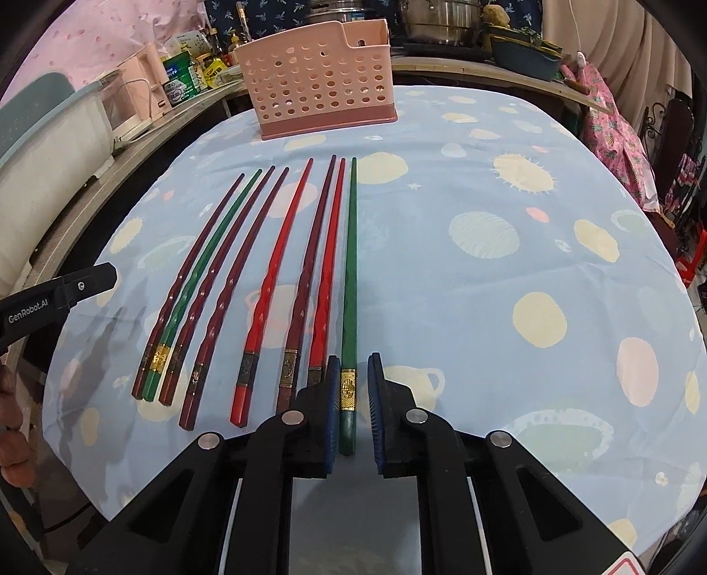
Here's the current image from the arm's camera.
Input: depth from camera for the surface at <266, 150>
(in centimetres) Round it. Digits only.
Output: 29
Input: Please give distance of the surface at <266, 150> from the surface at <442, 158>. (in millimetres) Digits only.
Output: 209
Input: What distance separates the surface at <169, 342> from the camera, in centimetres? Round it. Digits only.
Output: 15
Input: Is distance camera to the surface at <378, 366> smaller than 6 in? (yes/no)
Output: yes
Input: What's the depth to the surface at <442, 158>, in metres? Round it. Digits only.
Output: 0.22
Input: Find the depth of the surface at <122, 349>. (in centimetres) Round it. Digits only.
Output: 16
